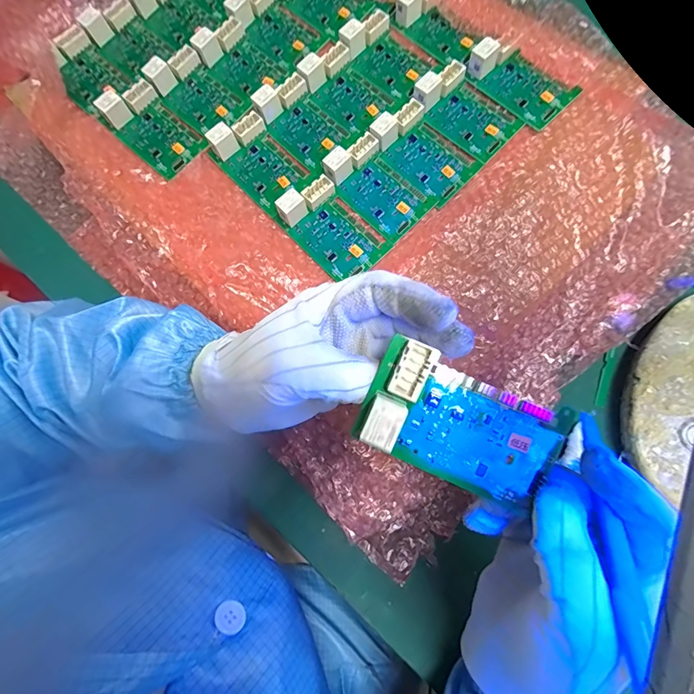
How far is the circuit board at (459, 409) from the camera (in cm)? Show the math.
Edges: (371, 383), (547, 464)
Actual size ≈ 9.6 cm
Size in pixels = sqrt((547 - 371)^2 + (464 - 383)^2) = 194 px
Focal length ≈ 370 px
Depth = focal length * actual size / size in pixels = 370 * 9.6 / 194 = 18.3 cm
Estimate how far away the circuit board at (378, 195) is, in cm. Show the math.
Edges: (353, 172), (412, 226)
Actual size ≈ 7.3 cm
Size in pixels = sqrt((412 - 353)^2 + (226 - 172)^2) = 80 px
Depth = focal length * actual size / size in pixels = 370 * 7.3 / 80 = 33.8 cm
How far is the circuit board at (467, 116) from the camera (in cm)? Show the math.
Edges: (442, 98), (503, 144)
Actual size ≈ 7.2 cm
Size in pixels = sqrt((503 - 442)^2 + (144 - 98)^2) = 76 px
Depth = focal length * actual size / size in pixels = 370 * 7.2 / 76 = 35.1 cm
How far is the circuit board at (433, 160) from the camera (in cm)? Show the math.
Edges: (398, 139), (458, 190)
Actual size ≈ 7.3 cm
Size in pixels = sqrt((458 - 398)^2 + (190 - 139)^2) = 79 px
Depth = focal length * actual size / size in pixels = 370 * 7.3 / 79 = 34.2 cm
